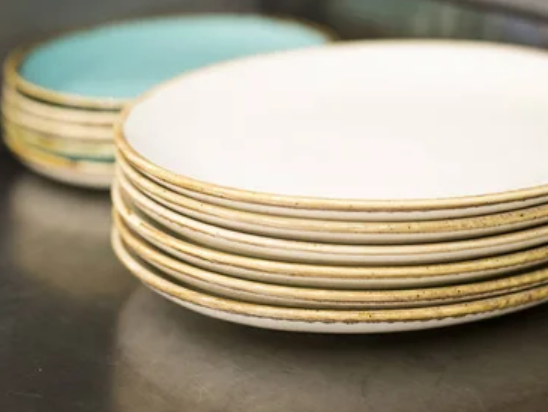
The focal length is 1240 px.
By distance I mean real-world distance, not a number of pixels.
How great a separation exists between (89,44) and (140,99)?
0.89ft

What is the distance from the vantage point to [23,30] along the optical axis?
1.17 m

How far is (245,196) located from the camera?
2.46 feet

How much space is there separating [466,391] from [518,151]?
0.25m

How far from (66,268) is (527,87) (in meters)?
0.40

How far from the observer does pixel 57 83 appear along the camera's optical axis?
44.8 inches

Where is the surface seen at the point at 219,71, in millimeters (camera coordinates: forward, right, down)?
(1011, -44, -110)

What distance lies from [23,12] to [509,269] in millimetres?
592

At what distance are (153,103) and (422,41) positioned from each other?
10.8 inches

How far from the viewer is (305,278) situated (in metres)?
0.75

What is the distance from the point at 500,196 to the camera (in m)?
0.75

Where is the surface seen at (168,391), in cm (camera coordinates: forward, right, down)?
(76, -6, 11)

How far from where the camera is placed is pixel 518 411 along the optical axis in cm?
74

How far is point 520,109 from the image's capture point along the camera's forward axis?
100 cm

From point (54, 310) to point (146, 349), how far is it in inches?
3.6

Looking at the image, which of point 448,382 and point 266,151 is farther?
point 266,151

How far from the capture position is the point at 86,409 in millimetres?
739

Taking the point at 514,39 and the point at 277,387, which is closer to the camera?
the point at 277,387

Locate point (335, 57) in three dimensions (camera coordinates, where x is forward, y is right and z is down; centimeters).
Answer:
(106, 5, -13)

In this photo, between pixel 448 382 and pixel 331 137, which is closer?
pixel 448 382

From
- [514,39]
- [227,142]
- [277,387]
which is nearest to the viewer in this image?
[277,387]

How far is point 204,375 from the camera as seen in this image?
30.6 inches

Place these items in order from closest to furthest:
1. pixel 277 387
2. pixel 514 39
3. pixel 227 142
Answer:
pixel 277 387, pixel 227 142, pixel 514 39
